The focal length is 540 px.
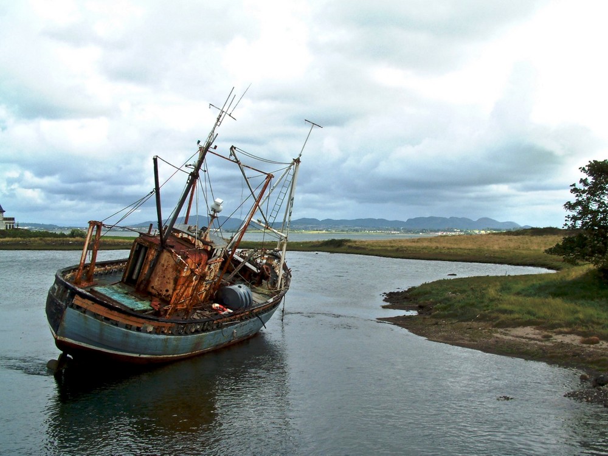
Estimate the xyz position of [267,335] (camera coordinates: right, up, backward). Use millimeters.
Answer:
(-2003, -5878, -29141)

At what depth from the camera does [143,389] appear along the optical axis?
18734mm

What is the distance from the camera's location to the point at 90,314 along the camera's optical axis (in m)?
18.6

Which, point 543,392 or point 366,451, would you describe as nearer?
point 366,451

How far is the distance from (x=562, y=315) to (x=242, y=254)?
20.9 meters

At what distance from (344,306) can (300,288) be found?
10516mm

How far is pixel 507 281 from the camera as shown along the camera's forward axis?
130 ft

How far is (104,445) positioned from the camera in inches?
561

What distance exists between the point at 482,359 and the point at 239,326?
11.1m

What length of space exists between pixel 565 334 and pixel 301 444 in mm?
15422

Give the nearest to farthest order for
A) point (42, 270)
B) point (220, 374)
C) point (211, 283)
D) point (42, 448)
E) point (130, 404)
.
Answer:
1. point (42, 448)
2. point (130, 404)
3. point (220, 374)
4. point (211, 283)
5. point (42, 270)

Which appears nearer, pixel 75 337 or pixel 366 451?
pixel 366 451

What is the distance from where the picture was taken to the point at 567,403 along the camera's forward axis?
1728 cm

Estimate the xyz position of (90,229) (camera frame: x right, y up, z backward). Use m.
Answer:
(-9.23, -0.07, -23.17)

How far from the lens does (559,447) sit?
46.7ft

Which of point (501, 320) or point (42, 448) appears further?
point (501, 320)

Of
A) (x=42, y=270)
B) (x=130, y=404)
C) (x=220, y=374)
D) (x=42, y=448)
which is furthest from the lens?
(x=42, y=270)

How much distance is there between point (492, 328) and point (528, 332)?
79.0 inches

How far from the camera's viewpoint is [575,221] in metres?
33.9

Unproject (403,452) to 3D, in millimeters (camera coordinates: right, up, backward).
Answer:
(2653, -5980, -14281)

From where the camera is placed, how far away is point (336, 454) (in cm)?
1420

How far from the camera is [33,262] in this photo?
2675 inches

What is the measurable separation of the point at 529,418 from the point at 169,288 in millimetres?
14644
